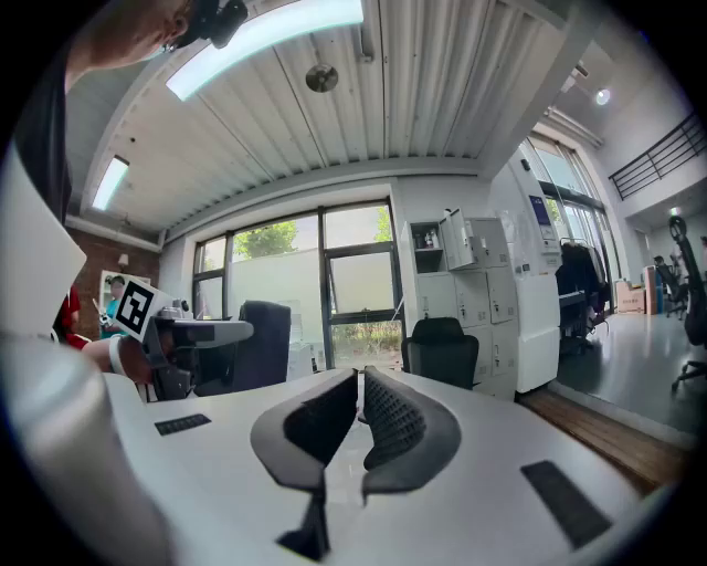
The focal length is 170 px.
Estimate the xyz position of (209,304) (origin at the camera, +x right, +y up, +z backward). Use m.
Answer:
(-2.566, -0.325, -2.387)

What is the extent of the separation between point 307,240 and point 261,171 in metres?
1.095

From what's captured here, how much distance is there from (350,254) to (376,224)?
533 mm

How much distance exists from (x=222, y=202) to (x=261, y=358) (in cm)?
297.7

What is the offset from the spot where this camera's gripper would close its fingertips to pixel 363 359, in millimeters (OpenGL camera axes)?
(110, -877, -1905)

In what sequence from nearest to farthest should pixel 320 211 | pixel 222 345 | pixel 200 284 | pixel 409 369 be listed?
pixel 222 345
pixel 409 369
pixel 320 211
pixel 200 284

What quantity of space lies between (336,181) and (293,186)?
21.66 inches

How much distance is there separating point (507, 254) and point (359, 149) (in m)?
1.891

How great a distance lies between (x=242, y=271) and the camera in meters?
2.320

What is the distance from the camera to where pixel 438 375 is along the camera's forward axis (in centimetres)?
102.1

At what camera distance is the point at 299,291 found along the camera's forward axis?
2.145m

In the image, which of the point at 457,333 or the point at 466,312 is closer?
the point at 457,333

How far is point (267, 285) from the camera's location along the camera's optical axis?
2.226 meters

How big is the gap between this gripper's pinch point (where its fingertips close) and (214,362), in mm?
199

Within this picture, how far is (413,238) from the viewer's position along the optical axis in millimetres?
1400

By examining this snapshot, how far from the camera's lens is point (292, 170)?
1.827 m

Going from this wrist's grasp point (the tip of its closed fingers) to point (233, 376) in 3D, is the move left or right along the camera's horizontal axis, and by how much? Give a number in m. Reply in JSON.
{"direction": "left", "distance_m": 0.154}

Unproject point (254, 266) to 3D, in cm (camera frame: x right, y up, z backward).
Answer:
(-151.7, 28.6, -229.0)

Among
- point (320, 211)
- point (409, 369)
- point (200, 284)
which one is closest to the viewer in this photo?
point (409, 369)

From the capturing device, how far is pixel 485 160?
4.867 ft

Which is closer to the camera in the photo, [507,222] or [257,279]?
[507,222]

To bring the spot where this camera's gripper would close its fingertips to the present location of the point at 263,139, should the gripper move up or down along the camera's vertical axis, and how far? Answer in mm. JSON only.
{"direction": "up", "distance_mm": 1582}

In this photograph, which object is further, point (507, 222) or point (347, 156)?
point (347, 156)

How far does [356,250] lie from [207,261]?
2.779 m

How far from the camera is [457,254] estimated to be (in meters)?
1.113

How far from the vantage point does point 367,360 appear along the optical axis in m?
2.003

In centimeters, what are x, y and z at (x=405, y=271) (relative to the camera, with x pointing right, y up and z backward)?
(48.3, 14.0, -157.2)
